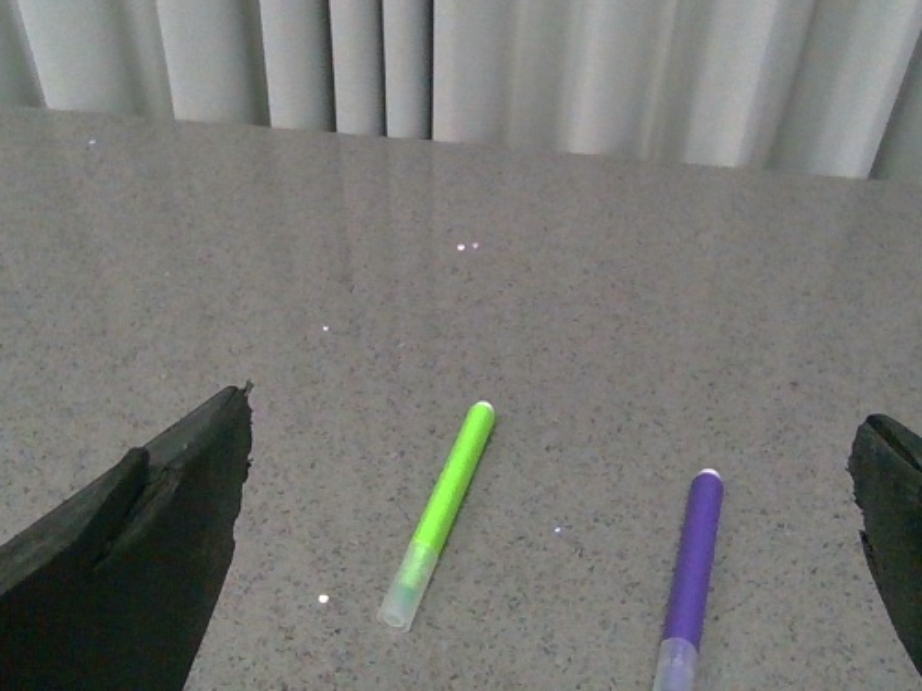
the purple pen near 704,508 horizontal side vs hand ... right
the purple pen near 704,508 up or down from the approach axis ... down
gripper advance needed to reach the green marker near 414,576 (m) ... 0.135
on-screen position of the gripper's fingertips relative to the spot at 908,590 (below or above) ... above
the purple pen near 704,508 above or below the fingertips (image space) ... below
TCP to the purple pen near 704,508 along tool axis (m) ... 0.173
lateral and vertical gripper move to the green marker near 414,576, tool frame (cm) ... 3.8 to the left, then 21.6 down
